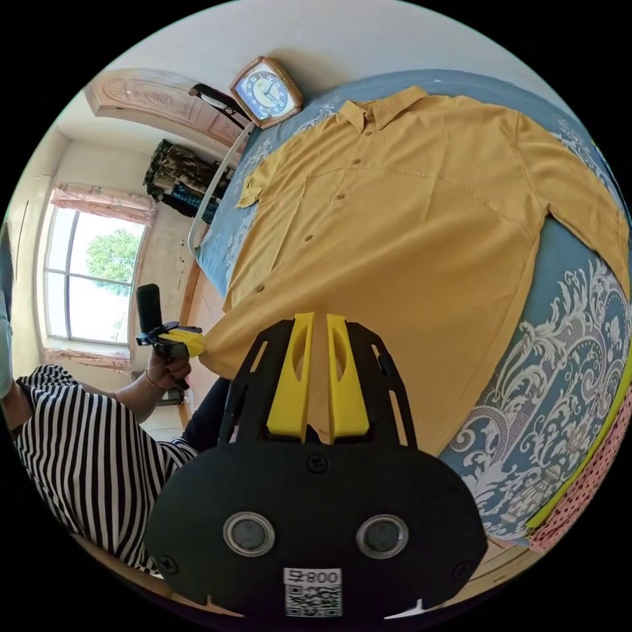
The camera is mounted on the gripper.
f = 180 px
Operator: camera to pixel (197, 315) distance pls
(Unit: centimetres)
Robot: ~261 cm
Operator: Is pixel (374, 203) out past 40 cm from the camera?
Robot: No
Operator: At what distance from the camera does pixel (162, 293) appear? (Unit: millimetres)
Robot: ~2474 mm
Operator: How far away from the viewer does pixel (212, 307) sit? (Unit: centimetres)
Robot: ~221 cm
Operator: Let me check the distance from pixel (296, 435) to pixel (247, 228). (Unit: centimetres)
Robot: ~66 cm
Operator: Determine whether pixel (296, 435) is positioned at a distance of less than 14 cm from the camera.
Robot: Yes
